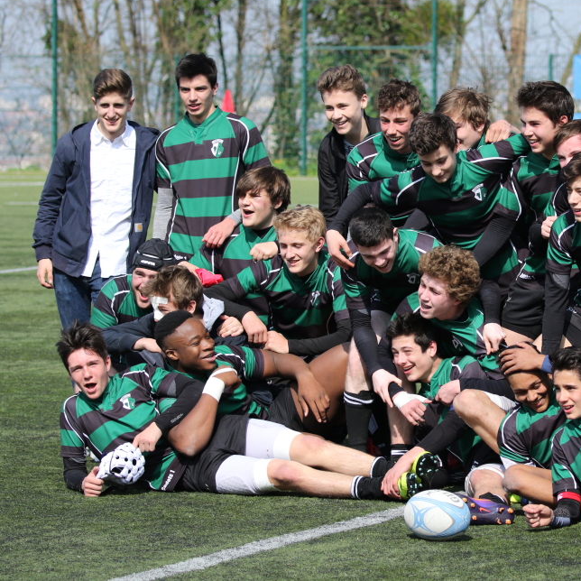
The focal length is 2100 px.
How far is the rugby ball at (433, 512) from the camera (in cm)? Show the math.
Endpoints: (404, 515), (471, 515)
Physical size ≈ 25.7 cm
Size in the image = 471 − 404 = 67 px
Distance = focal length × physical size / size in the image = 2100 × 25.7 / 67 = 805.5 cm
